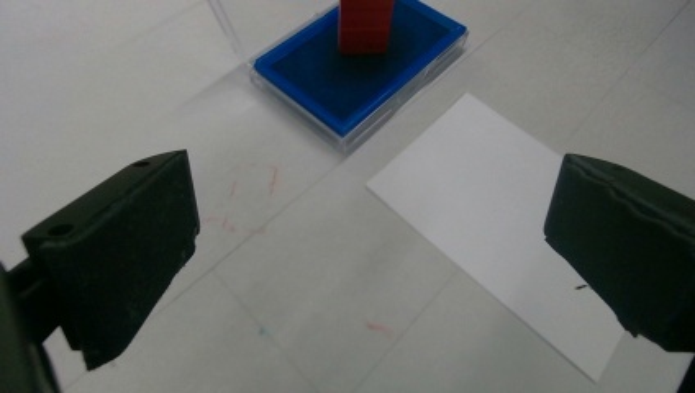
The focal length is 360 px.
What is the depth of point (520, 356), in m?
0.171
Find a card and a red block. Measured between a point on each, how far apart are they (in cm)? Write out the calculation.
Card: pixel (500, 221), depth ≈ 20.3 cm
Red block: pixel (366, 25), depth ≈ 22.2 cm
Difference in the image plane ≈ 14.4 cm
Depth difference = 22.2 - 20.3 = 1.9 cm
Total distance = sqrt(difference in the image plane^2 + depth difference^2) = sqrt(14.4^2 + 1.9^2) = 14.5 cm
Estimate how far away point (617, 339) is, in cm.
17.5
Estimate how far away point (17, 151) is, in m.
0.214
